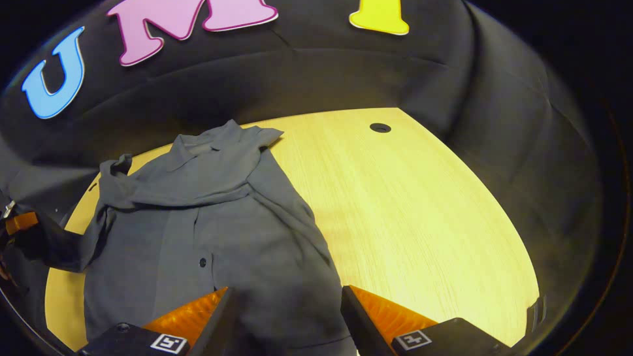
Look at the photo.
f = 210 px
<question>How far from the camera would you say the surface at [174, 142] is?
[A] 0.501 m
[B] 0.304 m</question>
<answer>A</answer>
<question>How far from the camera would you say the surface at [315, 164] is?
[A] 1.454 m
[B] 0.411 m
[C] 0.773 m</question>
<answer>B</answer>
<question>How far from the camera would you say the surface at [302, 202] is?
[A] 0.550 m
[B] 0.288 m</question>
<answer>B</answer>
<question>How far from the camera would you say the surface at [424, 124] is?
[A] 0.949 m
[B] 0.640 m
[C] 0.431 m</question>
<answer>B</answer>
<question>How far from the camera would you say the surface at [242, 58] is?
[A] 0.827 m
[B] 0.377 m</question>
<answer>B</answer>
<question>How far from the camera would you say the surface at [367, 124] is?
[A] 0.115 m
[B] 0.249 m
[C] 0.053 m
[D] 0.539 m</question>
<answer>D</answer>
<question>Guess how far the surface at [340, 282] is from the lens.
[A] 0.212 m
[B] 0.056 m
[C] 0.109 m
[D] 0.413 m</question>
<answer>A</answer>
<question>What's the 3D distance the surface at [340, 282] to the surface at [174, 142]?
[A] 0.589 m
[B] 1.019 m</question>
<answer>A</answer>
